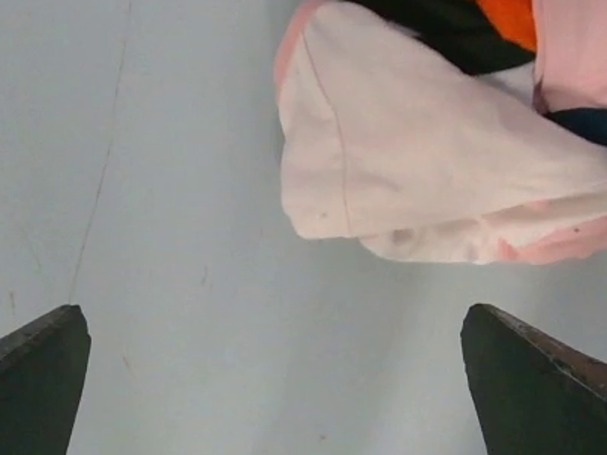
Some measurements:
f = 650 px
Planning a pinch grasp on the cloth at [427, 168]: how wide is it? Reply in plain English. The cloth at [427, 168] measures 9.6 cm across.
Can you estimate how long the cloth at [427, 168] is? Reply in plain English. The real-world length of the cloth at [427, 168] comes to approximately 16.7 cm.
Find the distance between the cloth at [427, 168] and the camera. Reply in plain English. The range from the camera to the cloth at [427, 168] is 30.3 cm.
